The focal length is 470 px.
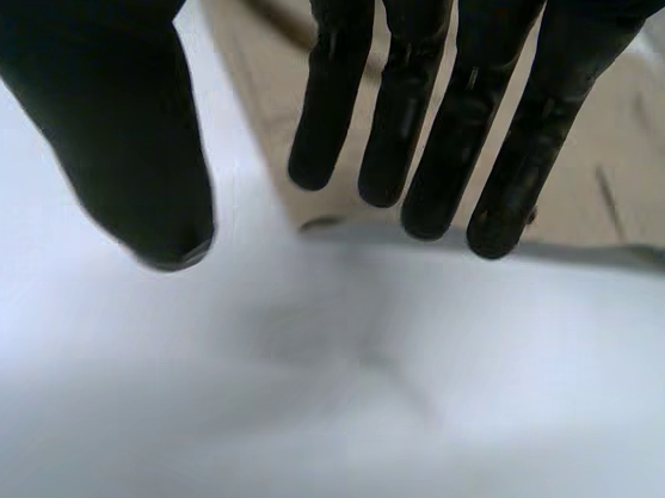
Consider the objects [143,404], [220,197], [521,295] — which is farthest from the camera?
[521,295]

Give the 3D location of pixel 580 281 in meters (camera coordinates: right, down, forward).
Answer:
(0.168, 0.022, 0.313)

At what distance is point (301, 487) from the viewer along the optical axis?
0.174 meters

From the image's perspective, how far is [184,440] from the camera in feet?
0.544

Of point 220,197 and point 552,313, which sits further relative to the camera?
point 552,313

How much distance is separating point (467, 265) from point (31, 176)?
21.6cm

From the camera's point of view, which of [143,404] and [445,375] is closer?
[143,404]

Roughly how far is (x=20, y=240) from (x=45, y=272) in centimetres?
1.6

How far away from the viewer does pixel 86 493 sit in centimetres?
14.7

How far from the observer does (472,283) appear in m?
0.265

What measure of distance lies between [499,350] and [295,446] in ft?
0.418

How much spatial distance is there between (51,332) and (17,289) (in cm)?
2.0

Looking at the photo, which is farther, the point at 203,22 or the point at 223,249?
the point at 203,22

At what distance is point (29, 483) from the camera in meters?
0.143

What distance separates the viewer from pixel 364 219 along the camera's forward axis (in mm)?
250

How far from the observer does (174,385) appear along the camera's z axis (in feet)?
0.567

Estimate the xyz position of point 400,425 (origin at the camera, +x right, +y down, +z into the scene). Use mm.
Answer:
(30, 78, 205)

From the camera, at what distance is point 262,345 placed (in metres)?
0.194

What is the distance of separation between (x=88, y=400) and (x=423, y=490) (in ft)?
0.445

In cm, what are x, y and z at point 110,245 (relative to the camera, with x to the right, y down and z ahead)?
(-8.7, -0.1, 18.6)

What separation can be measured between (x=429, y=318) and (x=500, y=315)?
0.052 meters

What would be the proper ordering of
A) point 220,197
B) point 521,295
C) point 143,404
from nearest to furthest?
point 143,404 < point 220,197 < point 521,295

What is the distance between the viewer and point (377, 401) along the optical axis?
20.5 cm
